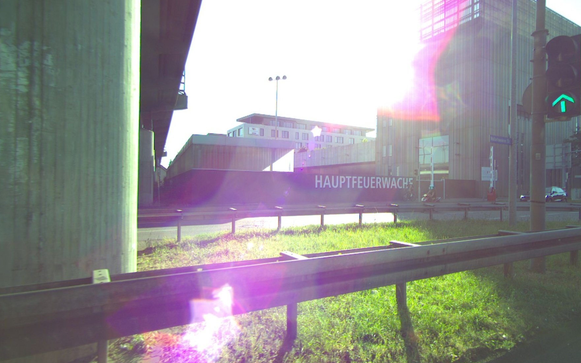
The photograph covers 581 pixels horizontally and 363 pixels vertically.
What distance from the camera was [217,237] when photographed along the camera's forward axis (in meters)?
7.68

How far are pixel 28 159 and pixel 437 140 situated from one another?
54115 millimetres

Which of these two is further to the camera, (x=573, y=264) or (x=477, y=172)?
(x=477, y=172)

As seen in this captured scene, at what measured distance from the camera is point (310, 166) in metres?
78.0

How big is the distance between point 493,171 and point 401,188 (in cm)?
1062

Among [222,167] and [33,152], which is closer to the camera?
[33,152]

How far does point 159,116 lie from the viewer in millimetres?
24726

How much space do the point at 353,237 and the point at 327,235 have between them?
1.95ft

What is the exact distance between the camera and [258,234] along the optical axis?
8048mm

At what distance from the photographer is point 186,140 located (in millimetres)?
25039

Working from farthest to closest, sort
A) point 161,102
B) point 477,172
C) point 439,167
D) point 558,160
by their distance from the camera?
point 439,167, point 477,172, point 558,160, point 161,102

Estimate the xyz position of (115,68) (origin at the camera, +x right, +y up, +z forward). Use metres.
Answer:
(-1.46, 0.91, 2.74)

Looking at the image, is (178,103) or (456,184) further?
(456,184)

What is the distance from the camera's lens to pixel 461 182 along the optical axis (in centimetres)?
3908

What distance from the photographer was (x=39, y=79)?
7.55 feet

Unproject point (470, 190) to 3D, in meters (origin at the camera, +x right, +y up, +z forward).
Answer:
(22.28, -1.05, 39.97)

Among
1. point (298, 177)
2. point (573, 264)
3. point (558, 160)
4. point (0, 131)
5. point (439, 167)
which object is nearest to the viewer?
point (0, 131)

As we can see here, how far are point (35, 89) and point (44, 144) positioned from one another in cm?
37

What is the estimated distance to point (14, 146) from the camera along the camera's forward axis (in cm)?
225

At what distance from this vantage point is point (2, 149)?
221cm

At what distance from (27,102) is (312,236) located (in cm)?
629

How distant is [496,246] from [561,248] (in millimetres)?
1534

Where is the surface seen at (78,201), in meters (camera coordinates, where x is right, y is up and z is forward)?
(-1.60, -0.14, 2.47)
